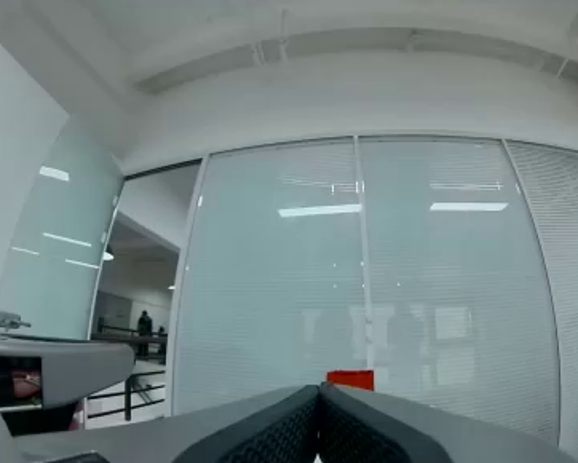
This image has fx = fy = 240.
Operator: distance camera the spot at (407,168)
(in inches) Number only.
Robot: 53.0
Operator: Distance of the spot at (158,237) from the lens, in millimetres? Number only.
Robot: 1925
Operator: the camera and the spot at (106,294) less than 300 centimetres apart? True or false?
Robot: true
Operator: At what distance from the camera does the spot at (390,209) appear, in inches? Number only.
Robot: 49.3
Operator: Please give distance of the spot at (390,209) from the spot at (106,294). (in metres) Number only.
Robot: 2.623
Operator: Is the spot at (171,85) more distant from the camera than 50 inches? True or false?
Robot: true
